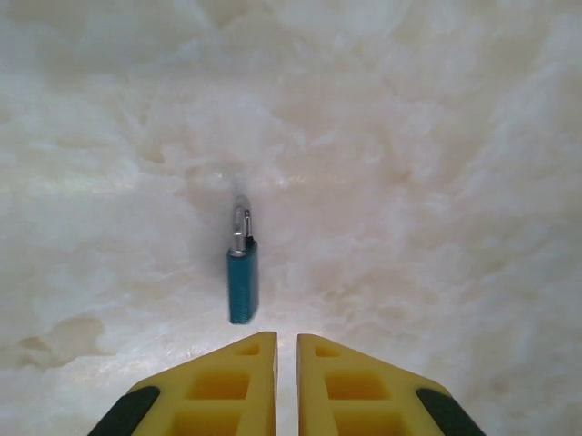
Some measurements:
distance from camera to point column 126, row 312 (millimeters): 196
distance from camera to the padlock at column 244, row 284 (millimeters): 196
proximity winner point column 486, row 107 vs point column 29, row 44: point column 29, row 44
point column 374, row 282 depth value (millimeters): 243
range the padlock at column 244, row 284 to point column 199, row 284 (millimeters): 29
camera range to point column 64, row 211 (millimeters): 177
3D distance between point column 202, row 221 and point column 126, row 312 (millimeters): 65
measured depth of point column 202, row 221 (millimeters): 199
